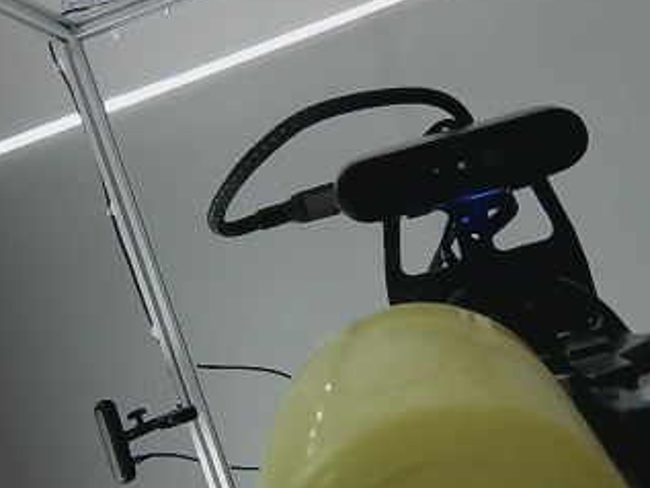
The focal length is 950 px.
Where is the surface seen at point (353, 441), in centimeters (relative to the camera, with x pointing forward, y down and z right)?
(13.4, 2.8, 0.4)

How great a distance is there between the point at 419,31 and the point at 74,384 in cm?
126.8

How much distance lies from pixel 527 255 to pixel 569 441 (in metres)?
0.18

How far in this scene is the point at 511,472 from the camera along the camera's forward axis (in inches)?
5.12

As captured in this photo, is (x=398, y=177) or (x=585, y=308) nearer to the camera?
(x=585, y=308)

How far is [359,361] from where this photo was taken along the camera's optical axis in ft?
0.54

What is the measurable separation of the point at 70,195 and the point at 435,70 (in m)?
1.00

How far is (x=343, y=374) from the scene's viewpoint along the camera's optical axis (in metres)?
0.16

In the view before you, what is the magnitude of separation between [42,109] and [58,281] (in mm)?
452

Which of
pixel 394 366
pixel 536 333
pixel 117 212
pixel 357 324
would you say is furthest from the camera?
pixel 117 212

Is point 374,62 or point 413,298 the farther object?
point 374,62

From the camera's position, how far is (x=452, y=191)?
1.027ft

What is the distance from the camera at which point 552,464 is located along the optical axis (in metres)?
0.13

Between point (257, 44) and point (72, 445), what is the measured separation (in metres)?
1.15

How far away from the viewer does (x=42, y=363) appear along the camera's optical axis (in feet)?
8.31

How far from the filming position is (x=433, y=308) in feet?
0.64

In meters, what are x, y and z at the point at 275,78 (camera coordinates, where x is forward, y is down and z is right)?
(2.404, -0.416, -0.123)

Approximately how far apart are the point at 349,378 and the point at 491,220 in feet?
0.54

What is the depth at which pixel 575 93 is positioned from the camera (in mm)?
2267

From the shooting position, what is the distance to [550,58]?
2.28 meters

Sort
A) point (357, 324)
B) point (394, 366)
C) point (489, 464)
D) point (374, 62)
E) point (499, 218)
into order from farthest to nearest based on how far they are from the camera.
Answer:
1. point (374, 62)
2. point (499, 218)
3. point (357, 324)
4. point (394, 366)
5. point (489, 464)

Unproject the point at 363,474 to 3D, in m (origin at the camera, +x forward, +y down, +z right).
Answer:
(0.131, 0.032, 0.005)

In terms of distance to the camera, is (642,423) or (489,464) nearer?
(489,464)
